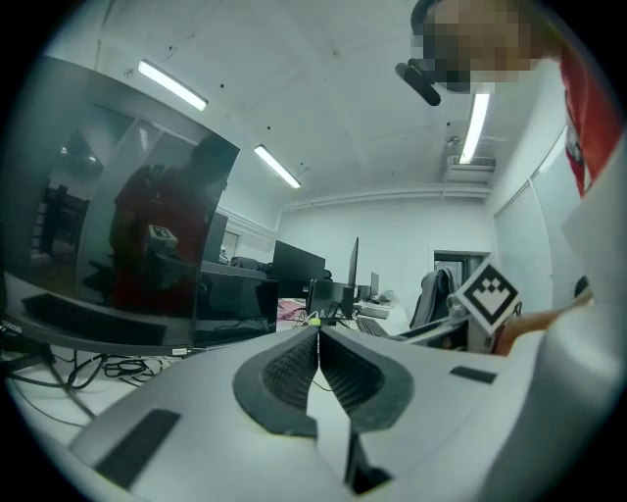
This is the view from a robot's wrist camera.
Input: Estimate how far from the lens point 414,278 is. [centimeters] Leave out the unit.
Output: 223.7
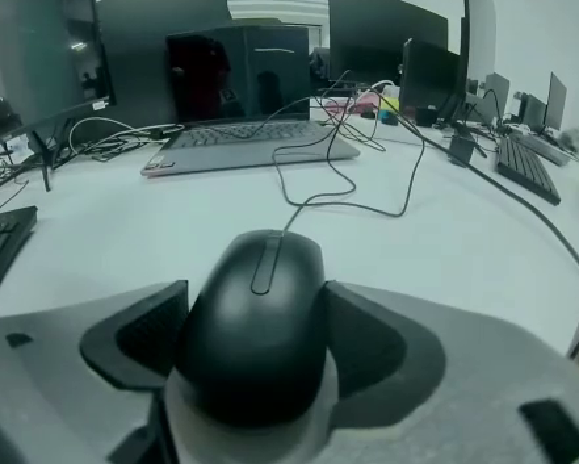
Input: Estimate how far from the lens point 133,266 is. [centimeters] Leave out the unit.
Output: 12.9
